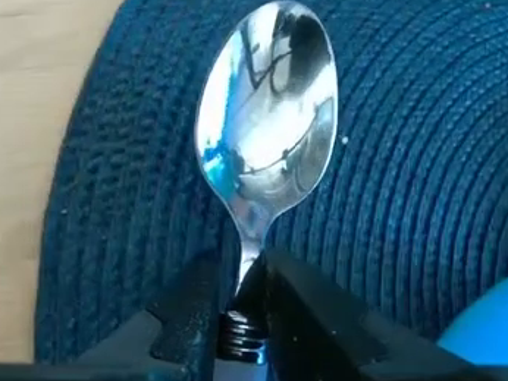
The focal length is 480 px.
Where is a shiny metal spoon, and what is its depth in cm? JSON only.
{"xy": [266, 113], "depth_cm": 10.4}
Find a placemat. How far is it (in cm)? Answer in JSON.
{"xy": [494, 164], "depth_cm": 14.5}
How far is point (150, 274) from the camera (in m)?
0.112
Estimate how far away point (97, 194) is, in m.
0.113
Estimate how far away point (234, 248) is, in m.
0.111
